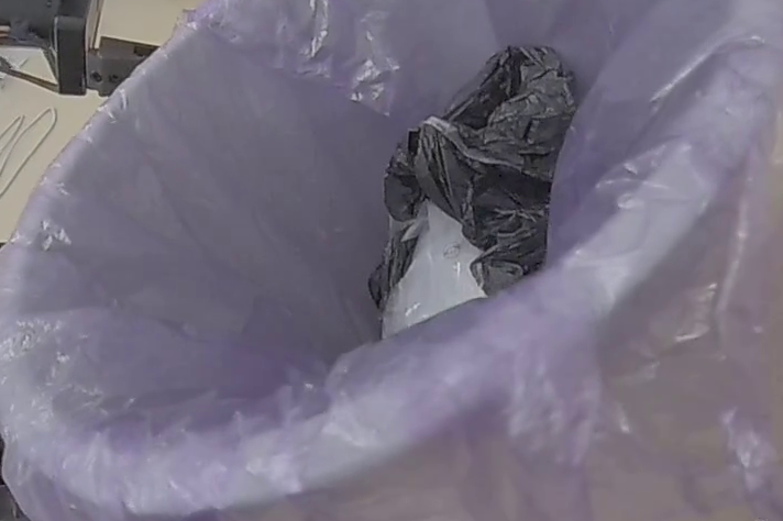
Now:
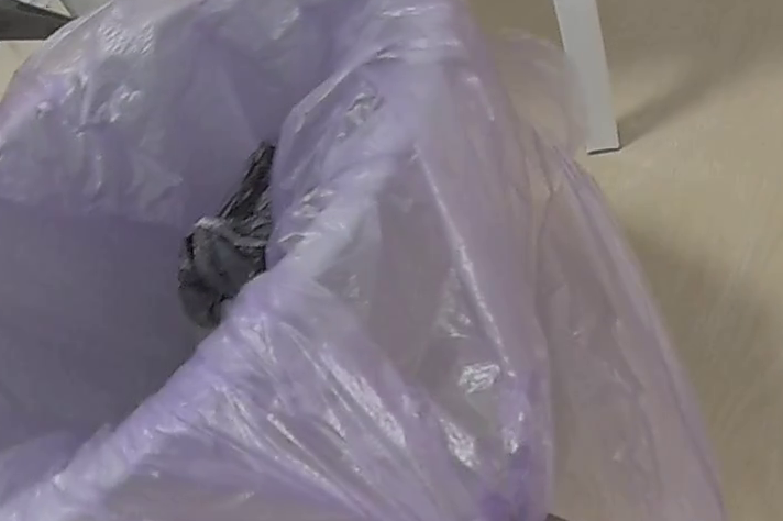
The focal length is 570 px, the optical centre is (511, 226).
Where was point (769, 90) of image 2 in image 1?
out of view
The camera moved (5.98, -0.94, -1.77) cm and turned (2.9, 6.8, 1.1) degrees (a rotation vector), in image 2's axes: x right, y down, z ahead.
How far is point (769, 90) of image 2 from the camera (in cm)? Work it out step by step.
Match in image 1: out of view, so can't triangulate
Depth by eye: about 43.4 cm
